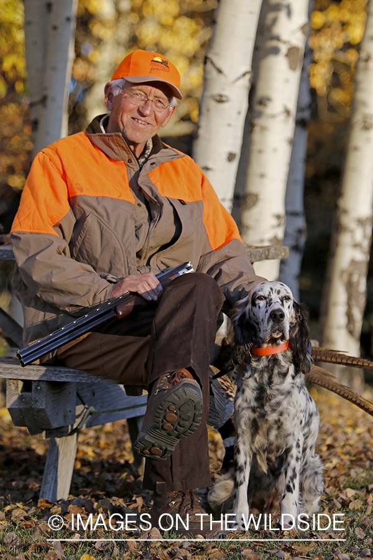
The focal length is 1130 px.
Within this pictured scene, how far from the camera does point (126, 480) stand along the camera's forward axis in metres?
8.26

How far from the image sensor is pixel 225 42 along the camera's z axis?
8.91 meters

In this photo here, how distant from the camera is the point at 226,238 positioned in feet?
24.7

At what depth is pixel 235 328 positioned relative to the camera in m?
6.25

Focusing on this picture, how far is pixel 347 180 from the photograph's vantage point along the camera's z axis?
1459cm

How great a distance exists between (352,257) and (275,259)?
575 cm

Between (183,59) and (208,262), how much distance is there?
815 inches

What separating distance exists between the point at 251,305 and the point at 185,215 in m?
1.10

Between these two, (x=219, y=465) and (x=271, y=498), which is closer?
(x=271, y=498)

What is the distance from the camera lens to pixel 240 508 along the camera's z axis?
5.96 metres

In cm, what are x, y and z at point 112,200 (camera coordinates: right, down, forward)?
(-43, -47, 666)

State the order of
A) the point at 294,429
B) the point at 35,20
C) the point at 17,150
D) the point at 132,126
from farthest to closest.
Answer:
the point at 17,150 → the point at 35,20 → the point at 132,126 → the point at 294,429

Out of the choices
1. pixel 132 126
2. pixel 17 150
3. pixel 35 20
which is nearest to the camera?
pixel 132 126

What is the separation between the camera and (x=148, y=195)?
6926mm

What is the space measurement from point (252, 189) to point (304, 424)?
4.08m

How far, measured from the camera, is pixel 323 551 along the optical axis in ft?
17.2

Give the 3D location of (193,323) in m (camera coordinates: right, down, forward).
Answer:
(0.03, 0.20, 5.25)

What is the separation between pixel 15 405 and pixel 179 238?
147cm

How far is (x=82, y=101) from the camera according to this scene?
29516mm

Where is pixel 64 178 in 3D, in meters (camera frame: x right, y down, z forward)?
(-0.72, -0.60, 6.67)

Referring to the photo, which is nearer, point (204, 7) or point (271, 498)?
point (271, 498)

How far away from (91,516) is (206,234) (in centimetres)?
229

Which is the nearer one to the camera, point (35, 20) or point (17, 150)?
point (35, 20)
